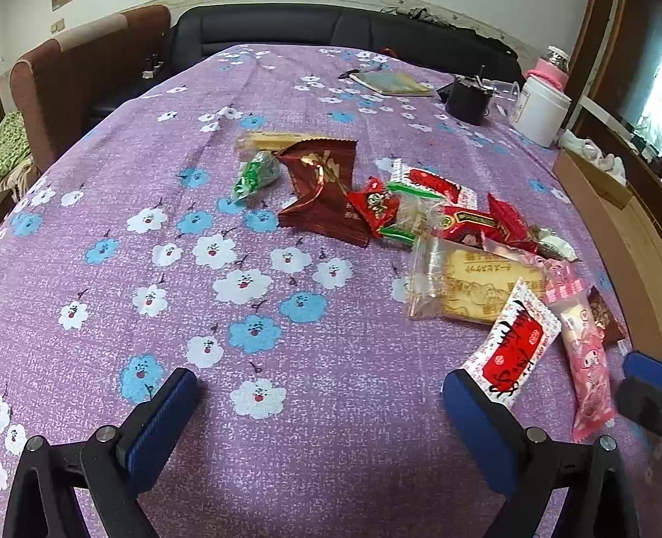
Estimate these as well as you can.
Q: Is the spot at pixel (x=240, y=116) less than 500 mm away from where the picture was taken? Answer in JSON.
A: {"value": true}
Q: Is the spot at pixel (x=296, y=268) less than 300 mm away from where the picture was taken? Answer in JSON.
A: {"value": true}
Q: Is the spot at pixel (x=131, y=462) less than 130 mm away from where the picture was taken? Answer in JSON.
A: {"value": true}
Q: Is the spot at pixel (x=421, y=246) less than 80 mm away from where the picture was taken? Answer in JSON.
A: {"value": false}
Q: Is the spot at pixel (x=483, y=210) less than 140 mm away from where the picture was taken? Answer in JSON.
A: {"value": false}
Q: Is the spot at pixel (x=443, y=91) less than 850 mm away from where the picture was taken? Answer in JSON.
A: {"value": true}
